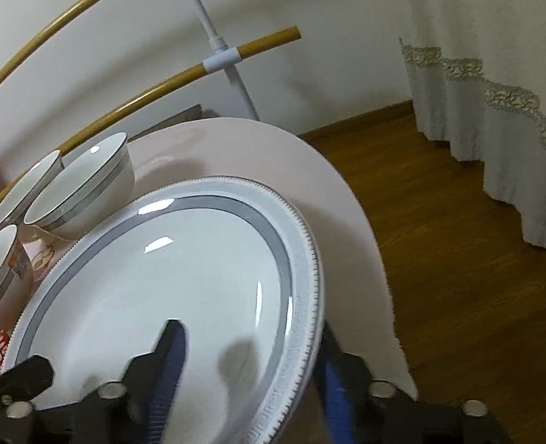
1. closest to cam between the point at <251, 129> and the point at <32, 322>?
the point at <32, 322>
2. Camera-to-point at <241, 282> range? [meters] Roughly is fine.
approximately 0.14 metres
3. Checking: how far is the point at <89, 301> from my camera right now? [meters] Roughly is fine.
approximately 0.17 metres
